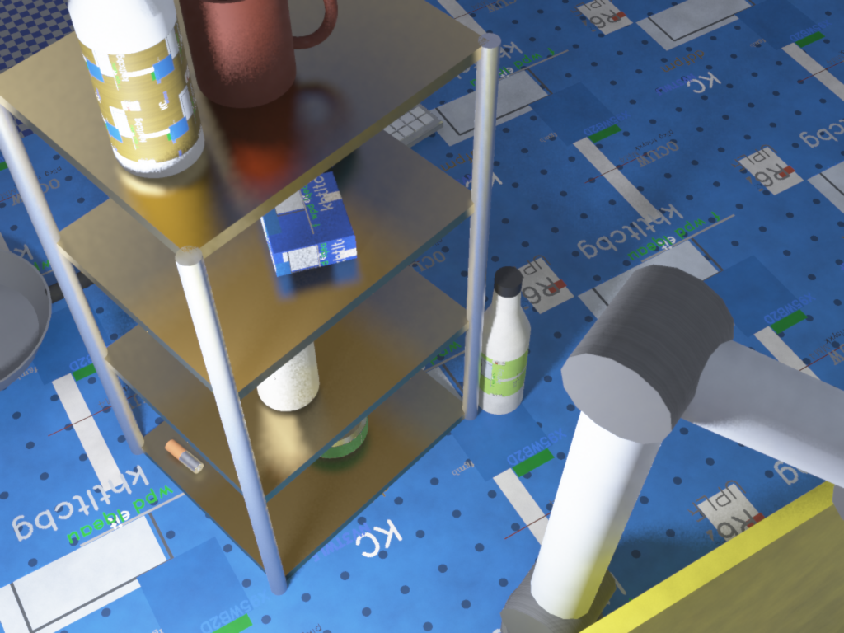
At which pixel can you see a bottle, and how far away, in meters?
(504, 345), 1.263 meters

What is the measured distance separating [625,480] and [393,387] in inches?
14.47

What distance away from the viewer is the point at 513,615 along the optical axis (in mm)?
1117

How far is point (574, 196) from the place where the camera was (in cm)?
158.4

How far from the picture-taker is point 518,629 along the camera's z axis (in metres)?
1.135

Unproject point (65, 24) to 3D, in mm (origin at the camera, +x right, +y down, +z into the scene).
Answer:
(-855, -700, 2733)

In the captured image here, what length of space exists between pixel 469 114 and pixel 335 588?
29.71 inches

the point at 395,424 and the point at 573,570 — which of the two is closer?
the point at 573,570

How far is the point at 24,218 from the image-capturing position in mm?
1568

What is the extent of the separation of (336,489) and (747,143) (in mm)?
796

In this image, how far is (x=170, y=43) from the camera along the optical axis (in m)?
0.751

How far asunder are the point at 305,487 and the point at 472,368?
0.775ft

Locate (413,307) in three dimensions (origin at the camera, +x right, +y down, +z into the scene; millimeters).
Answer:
(-9, -9, 1224)

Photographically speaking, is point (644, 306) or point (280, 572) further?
point (280, 572)

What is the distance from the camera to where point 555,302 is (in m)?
1.476

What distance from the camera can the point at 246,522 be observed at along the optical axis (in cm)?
128.2

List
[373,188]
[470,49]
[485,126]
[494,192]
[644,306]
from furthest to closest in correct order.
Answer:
[494,192]
[373,188]
[485,126]
[470,49]
[644,306]

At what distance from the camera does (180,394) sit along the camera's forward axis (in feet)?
3.810
